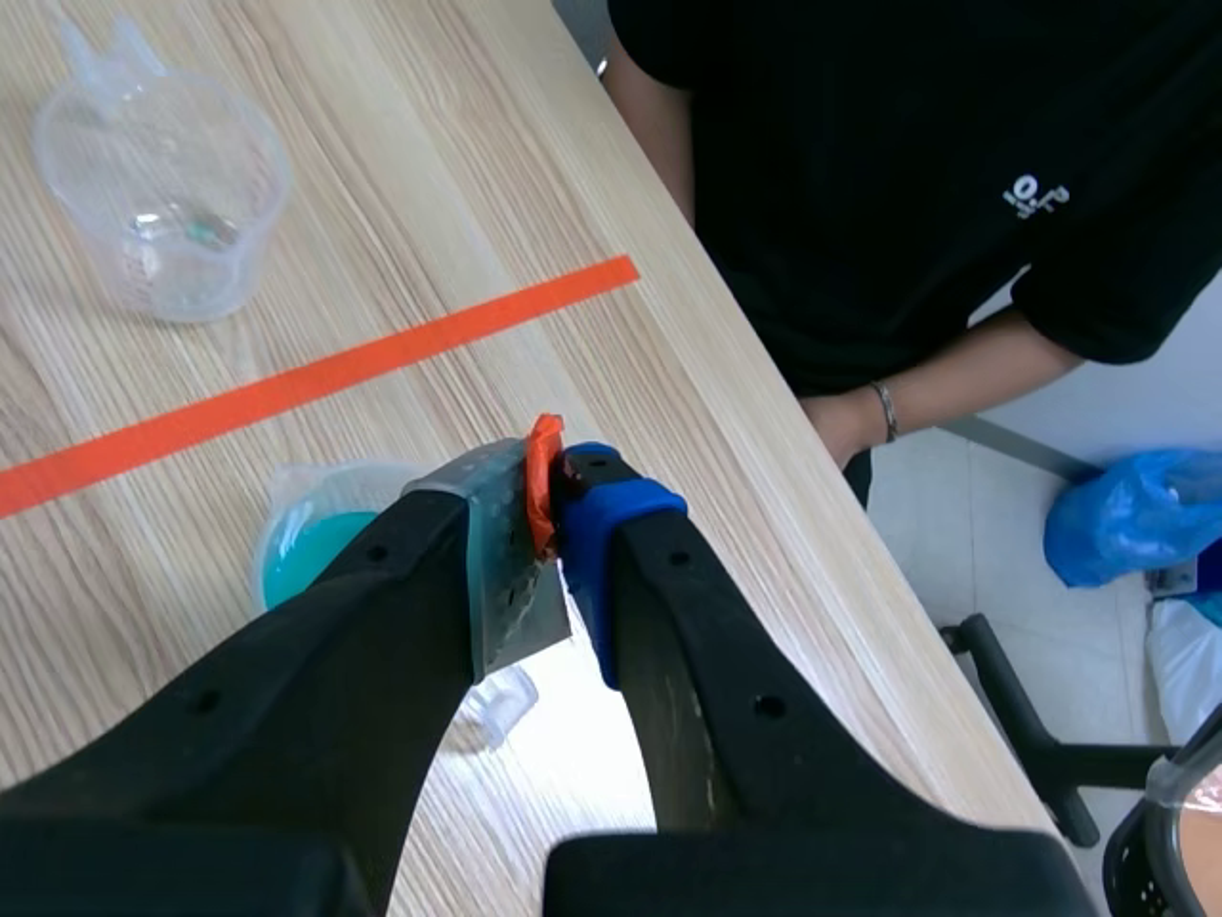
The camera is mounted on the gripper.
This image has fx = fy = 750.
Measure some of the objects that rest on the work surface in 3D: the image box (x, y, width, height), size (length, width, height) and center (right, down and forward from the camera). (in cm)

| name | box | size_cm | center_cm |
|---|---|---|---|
| clear plastic cup | [34, 19, 256, 302] | [12.1, 9.1, 8.3] | [-20.6, -12.8, 35.7] |

